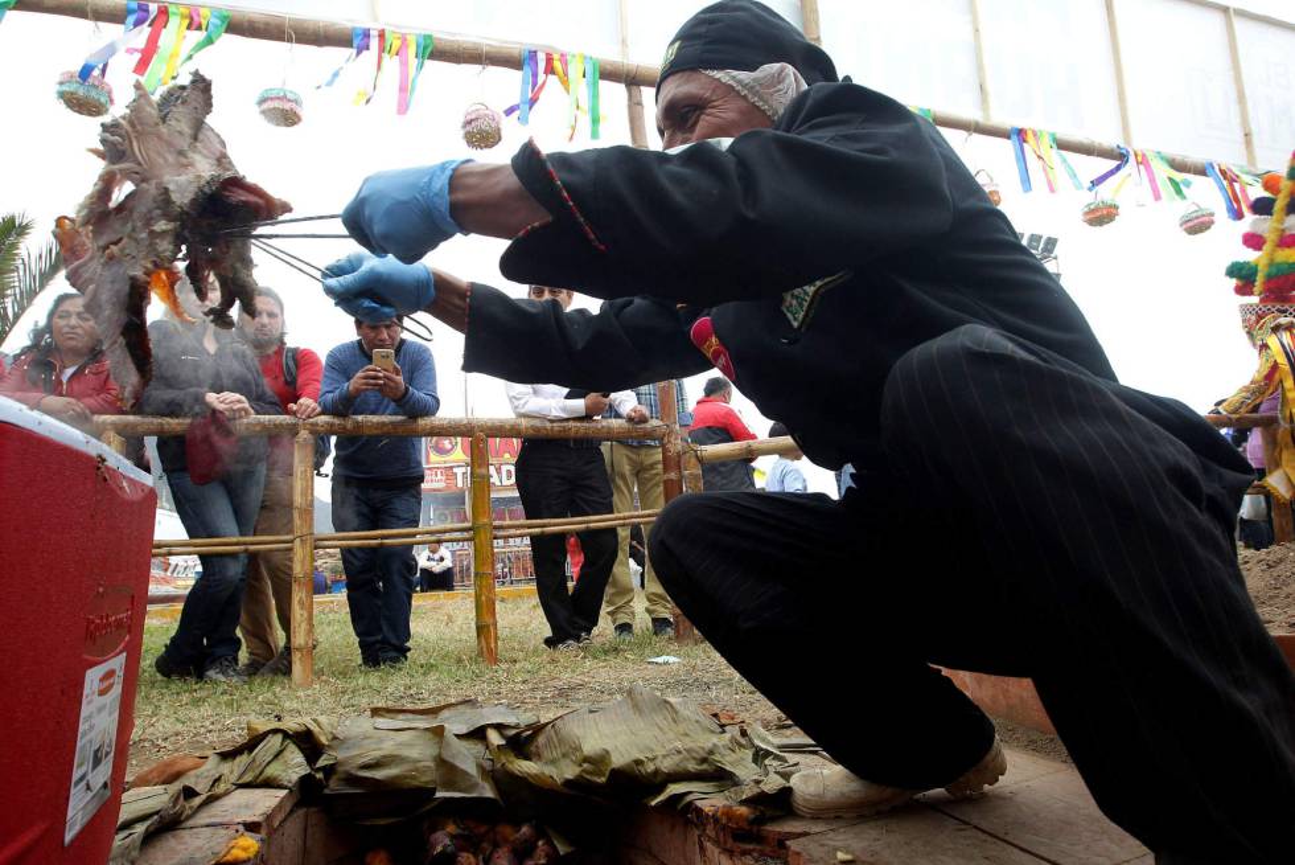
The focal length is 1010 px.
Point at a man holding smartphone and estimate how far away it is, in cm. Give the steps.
Position in the image: (378, 476)
Endpoints: (378, 323), (378, 664)
Size in the image = 664 − 323 = 341 px
True size ≈ 151.3 cm
Distance = focal length × true size ÷ size in the image = 1010 × 151.3 ÷ 341 = 448.1 cm
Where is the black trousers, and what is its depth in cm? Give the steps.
Position in the image: (567, 496)
Endpoints: (556, 441), (575, 639)
Size in the image = √((575 − 556)² + (639 − 441)²) = 199 px
True size ≈ 97.6 cm
Distance = focal length × true size ÷ size in the image = 1010 × 97.6 ÷ 199 = 495.4 cm
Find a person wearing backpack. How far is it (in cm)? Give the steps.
Position in the image: (278, 495)
Endpoints: (267, 675), (280, 299)
Size in the image = √((280 − 267)² + (675 − 299)²) = 376 px
True size ≈ 169.0 cm
Distance = focal length × true size ÷ size in the image = 1010 × 169.0 ÷ 376 = 454.0 cm
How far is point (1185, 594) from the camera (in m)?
1.751
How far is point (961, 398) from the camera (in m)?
1.870
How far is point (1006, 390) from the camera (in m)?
1.858
